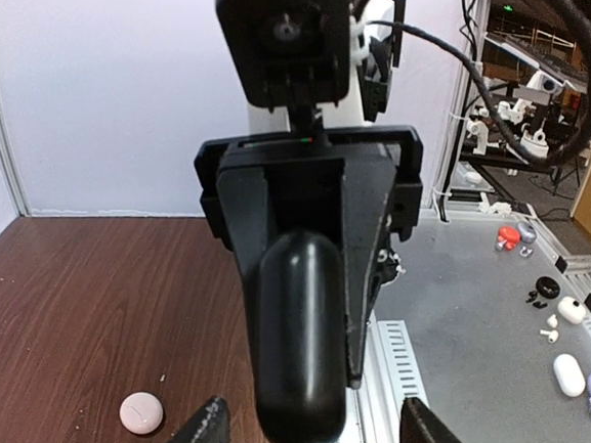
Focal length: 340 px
**closer to camera: pixel <286, 178> or pixel <169, 44>? Answer in a sentence.**
That's pixel <286, 178>.

**Quick one: depth of pixel <450, 231>? Roughly is fine. Tell me briefly.**
About 25 in from the camera.

**Which sits in front relative to the camera, pixel <455, 329> or pixel <410, 230>? Answer in a sentence.**
Pixel <410, 230> is closer to the camera.

**What's the depth of pixel <344, 135> in this frame? Roughly is fine. Tell me briefly.**
About 6 in.

**Depth to pixel <289, 40>, please. Roughly is fine. Answer in a sentence.**
Its depth is about 4 in.

